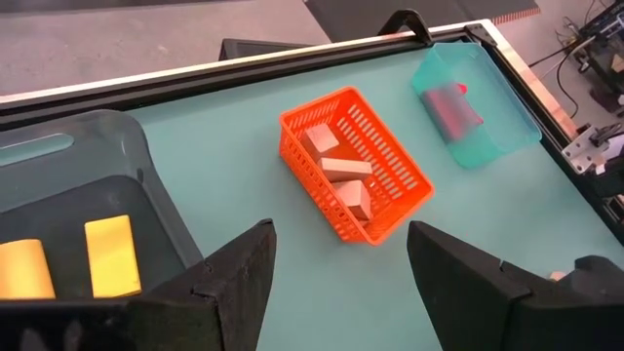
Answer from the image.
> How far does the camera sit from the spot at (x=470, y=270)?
0.071 meters
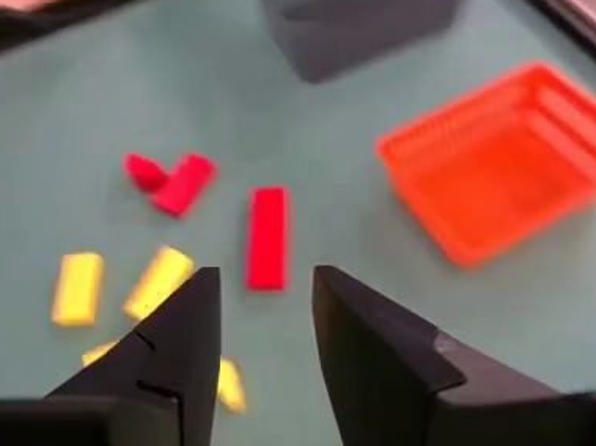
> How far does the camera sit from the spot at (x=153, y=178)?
0.451 meters
